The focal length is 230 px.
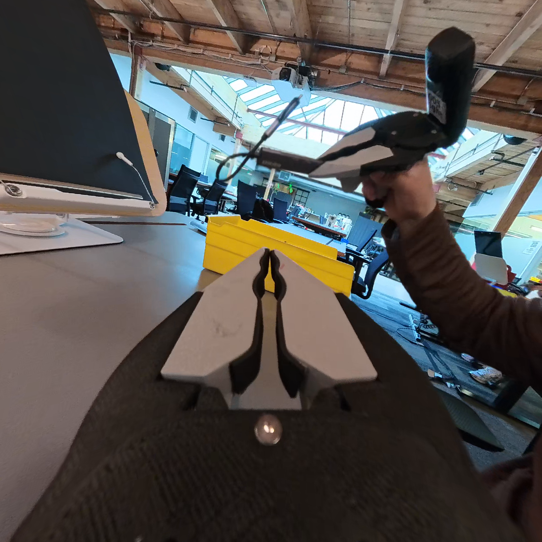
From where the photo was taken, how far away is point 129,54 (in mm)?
4816

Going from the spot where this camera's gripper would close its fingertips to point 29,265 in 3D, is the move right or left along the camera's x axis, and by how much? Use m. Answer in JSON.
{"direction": "left", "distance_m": 0.297}

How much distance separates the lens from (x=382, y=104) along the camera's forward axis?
12.029 ft

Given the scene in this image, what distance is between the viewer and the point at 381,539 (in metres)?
0.037

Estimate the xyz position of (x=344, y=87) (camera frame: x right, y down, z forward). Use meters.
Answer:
(1.184, -2.949, 3.647)

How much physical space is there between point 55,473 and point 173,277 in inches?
10.98

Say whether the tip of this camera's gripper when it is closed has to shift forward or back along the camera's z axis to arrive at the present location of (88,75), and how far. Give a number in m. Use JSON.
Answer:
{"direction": "forward", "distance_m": 0.204}

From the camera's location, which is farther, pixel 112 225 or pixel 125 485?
pixel 112 225

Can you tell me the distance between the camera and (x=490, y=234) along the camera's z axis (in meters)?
1.930

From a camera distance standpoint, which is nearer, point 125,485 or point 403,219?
point 125,485

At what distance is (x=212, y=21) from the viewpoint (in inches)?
154.23

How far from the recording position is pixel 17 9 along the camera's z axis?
283 millimetres

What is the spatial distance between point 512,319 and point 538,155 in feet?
15.145

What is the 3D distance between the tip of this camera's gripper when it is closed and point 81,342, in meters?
0.188

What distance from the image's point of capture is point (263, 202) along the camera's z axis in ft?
7.857

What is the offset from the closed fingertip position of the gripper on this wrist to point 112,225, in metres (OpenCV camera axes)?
(-0.371, -0.092, 0.380)

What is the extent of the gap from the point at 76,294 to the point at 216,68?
5725 mm

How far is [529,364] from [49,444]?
21.61 inches

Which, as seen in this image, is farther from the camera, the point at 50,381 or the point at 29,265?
the point at 29,265

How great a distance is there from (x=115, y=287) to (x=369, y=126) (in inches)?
15.61

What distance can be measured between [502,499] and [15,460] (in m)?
0.382

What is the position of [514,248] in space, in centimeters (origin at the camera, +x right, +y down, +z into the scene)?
(482.6, -43.9, 450.7)

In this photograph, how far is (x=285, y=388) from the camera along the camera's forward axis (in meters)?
0.219

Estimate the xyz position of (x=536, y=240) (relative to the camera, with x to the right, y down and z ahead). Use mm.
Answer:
(4911, -562, 4211)

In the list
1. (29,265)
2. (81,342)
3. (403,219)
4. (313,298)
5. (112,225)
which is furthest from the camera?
(112,225)

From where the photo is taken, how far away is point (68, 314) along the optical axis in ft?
0.734

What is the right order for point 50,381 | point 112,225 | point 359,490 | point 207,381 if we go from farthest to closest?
point 112,225
point 50,381
point 207,381
point 359,490
